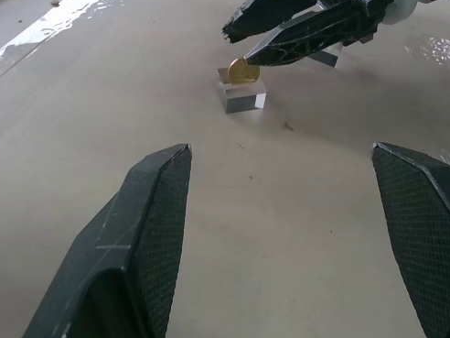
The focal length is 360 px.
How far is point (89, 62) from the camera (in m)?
0.270
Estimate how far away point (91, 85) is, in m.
0.256
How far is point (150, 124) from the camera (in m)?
0.238
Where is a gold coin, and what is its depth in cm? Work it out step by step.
Position in the image: (241, 73)
Edge pixels: (228, 70), (259, 70)
Size in pixels = 259 − 228 = 31 px
Real size ≈ 2.2 cm
Depth = focal length × real size ÷ size in pixels = 360 × 2.2 ÷ 31 = 25.5 cm
